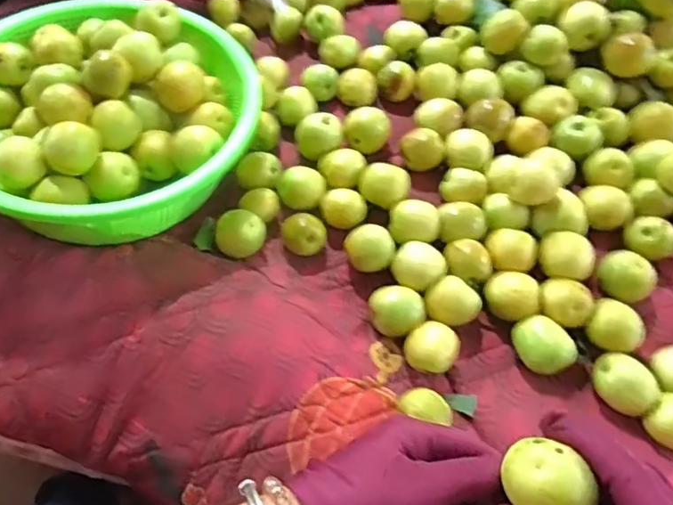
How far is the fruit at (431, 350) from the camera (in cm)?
41.0
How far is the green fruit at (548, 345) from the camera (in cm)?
41.0
